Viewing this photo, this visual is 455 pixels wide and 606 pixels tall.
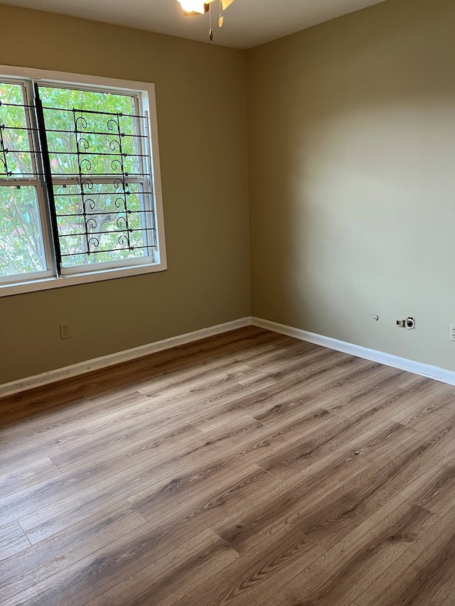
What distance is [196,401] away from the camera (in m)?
2.93

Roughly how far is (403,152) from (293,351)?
1680 mm

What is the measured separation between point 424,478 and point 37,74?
323 centimetres

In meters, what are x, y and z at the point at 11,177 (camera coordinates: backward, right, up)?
(-3.01, -1.43, 0.83)

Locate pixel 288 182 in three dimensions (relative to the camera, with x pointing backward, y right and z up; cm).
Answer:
(-385, 51, 102)

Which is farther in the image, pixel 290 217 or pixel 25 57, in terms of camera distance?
pixel 290 217

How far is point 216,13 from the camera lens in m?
3.06

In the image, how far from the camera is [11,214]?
3053mm

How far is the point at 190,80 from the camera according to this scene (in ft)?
12.1

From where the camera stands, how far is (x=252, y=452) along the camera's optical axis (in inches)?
92.1

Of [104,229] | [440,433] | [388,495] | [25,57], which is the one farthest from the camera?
[104,229]

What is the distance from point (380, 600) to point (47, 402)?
2.29 metres

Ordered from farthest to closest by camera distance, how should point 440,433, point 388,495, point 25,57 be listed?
point 25,57 → point 440,433 → point 388,495

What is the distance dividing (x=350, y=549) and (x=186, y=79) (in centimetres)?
344

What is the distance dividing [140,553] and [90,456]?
774 mm

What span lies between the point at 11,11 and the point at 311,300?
2919 mm

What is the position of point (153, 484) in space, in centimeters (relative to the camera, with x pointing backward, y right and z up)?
(-212, -34, -85)

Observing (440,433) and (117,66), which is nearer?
(440,433)

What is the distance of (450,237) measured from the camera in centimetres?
287

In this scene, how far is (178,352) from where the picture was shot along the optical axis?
380 centimetres

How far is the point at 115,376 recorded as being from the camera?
11.1 feet

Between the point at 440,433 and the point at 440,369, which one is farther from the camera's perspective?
the point at 440,369

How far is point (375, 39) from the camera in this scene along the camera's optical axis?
3.04m
